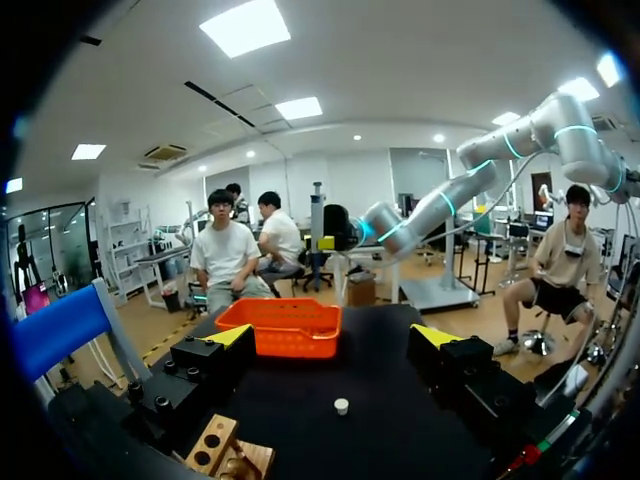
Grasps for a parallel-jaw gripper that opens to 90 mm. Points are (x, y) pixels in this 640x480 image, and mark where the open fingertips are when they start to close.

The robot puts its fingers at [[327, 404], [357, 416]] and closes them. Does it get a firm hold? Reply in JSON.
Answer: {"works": true}

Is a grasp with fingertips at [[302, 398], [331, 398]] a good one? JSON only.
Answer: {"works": false, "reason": "misses"}

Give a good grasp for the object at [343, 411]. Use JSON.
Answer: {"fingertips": [[329, 411], [354, 408]]}

